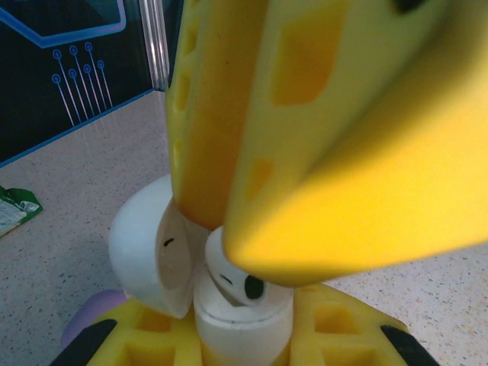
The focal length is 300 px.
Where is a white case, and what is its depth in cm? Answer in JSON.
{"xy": [244, 328], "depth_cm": 5.0}
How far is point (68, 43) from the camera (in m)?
0.554
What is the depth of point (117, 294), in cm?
25.6
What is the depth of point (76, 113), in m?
0.605
